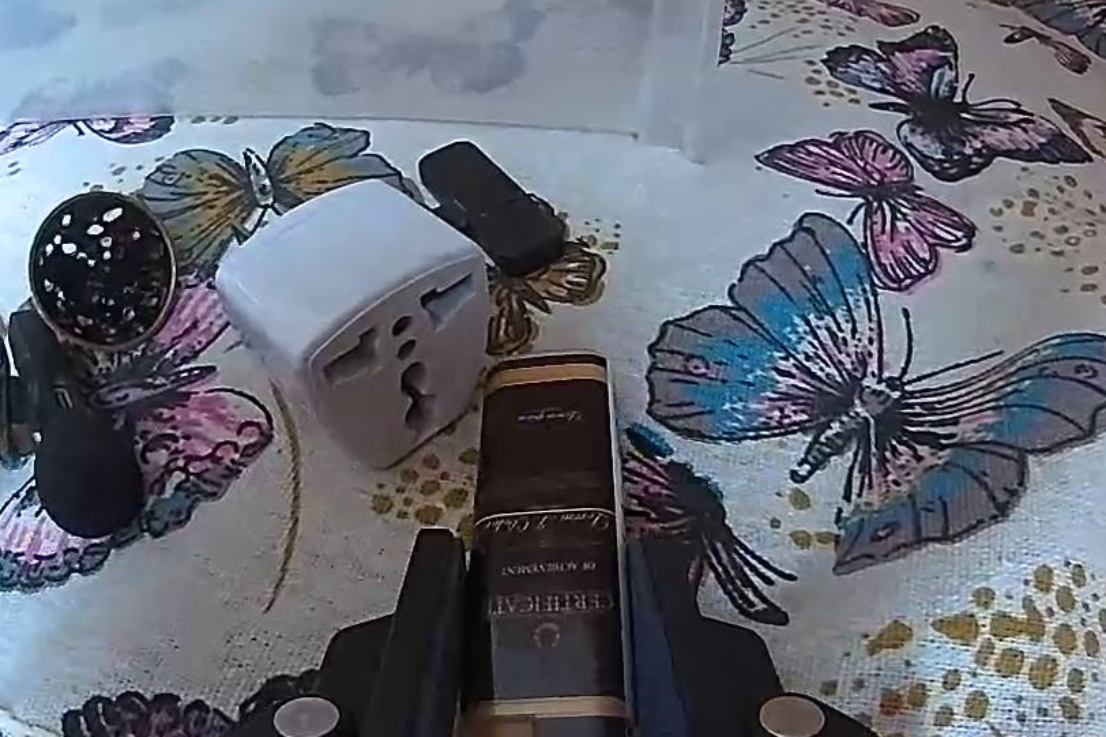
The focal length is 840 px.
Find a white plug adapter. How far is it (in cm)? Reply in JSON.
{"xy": [357, 293], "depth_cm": 12.1}
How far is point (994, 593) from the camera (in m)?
0.101
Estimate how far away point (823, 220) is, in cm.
18.4
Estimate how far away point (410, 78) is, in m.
0.206
